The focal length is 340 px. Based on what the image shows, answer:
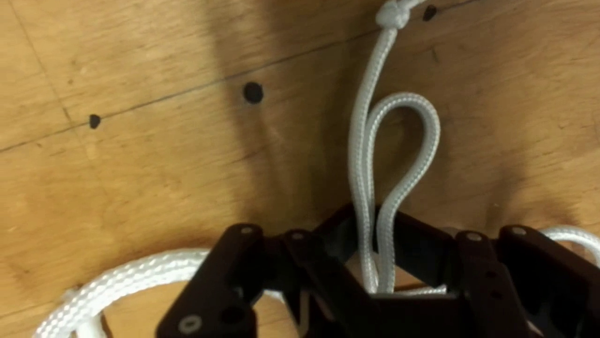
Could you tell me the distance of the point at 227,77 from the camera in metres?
0.144

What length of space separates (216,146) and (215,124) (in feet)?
0.033

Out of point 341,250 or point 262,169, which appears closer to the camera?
point 341,250

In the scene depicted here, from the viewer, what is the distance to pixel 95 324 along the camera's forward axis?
0.563ft

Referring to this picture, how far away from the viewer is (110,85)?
14.5 centimetres

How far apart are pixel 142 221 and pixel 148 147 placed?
37 millimetres

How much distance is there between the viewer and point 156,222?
6.48 inches

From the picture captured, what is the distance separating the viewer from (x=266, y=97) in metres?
0.146

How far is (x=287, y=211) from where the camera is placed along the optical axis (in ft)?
0.533

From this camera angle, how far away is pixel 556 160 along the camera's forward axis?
0.507 ft

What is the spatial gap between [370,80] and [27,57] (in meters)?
0.141

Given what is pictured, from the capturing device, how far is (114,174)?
6.19 inches

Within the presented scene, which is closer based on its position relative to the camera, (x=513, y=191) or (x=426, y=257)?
(x=426, y=257)

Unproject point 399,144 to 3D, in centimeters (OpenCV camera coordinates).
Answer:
(4.4, -1.2, 15.3)

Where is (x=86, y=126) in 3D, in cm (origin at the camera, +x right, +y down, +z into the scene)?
(-9.4, -2.0, 15.0)

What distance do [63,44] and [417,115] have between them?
0.150 metres

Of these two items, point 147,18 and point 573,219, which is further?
point 573,219
